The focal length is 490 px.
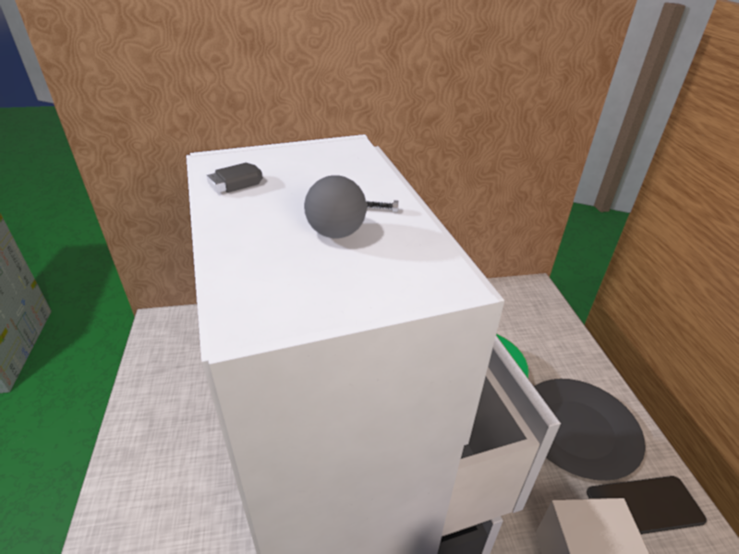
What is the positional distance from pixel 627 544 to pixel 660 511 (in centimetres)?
16.2

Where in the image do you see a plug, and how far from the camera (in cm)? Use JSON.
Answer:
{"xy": [235, 177], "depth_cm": 38.2}

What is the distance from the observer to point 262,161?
434 mm

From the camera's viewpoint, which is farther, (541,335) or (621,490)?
(541,335)

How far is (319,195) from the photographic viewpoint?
31.2cm

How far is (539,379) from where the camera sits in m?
0.902

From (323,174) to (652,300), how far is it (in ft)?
3.064

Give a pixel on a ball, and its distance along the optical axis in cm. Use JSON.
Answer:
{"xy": [335, 206], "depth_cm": 30.9}

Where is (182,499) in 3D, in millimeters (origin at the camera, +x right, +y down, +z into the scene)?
(-273, 326, 711)

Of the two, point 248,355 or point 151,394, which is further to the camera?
point 151,394

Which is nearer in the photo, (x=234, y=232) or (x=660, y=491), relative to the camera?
(x=234, y=232)

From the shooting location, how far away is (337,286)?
11.72 inches

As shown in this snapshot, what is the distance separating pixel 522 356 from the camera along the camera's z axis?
874 mm

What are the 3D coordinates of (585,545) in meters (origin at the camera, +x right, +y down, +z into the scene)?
(0.259, 0.322, 0.584)

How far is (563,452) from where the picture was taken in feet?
2.546

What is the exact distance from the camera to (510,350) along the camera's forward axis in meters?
0.901

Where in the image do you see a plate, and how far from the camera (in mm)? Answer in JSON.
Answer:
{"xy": [592, 430], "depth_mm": 813}

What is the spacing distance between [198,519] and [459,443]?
19.33 inches

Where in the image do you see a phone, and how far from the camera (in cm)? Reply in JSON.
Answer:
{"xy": [654, 503], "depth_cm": 71.3}

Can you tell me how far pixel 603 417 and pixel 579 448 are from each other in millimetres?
85

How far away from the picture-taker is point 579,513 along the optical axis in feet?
2.014
